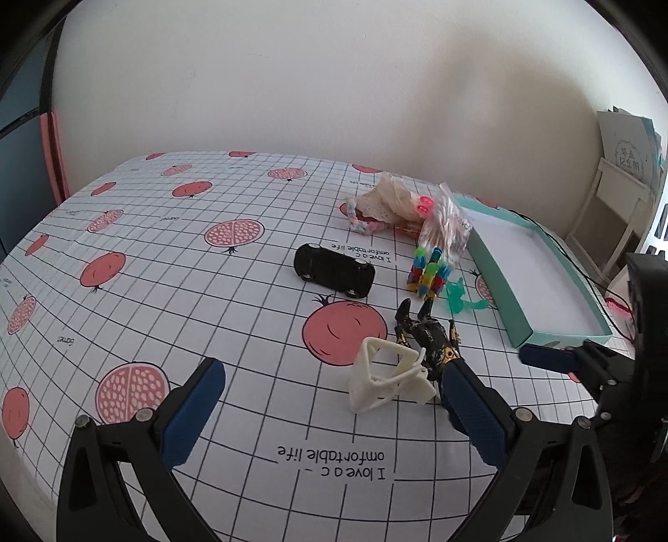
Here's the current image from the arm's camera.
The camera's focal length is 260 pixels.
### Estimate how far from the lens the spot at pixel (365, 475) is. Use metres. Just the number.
0.125

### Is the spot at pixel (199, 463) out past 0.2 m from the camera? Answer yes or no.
No

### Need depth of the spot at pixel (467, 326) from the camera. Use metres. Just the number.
0.228

